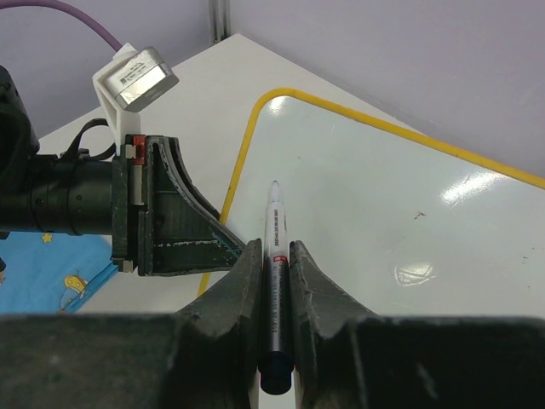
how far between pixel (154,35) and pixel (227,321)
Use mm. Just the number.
719
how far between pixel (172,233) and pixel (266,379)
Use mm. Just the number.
185
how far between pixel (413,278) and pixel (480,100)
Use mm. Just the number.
403
